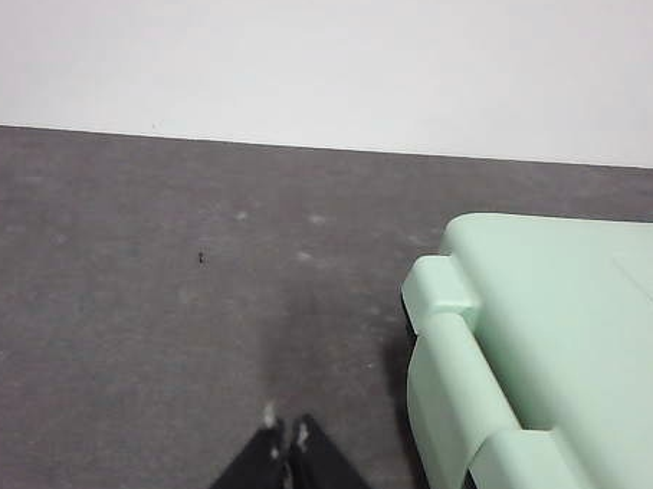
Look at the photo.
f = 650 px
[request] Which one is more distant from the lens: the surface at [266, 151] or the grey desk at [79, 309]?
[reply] surface at [266, 151]
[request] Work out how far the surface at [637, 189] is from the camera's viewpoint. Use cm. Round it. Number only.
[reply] 70
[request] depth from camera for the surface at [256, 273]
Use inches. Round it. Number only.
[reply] 18
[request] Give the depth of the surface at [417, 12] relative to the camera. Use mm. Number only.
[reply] 675
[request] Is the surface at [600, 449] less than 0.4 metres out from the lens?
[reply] Yes
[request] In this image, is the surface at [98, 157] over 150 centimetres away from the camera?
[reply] No
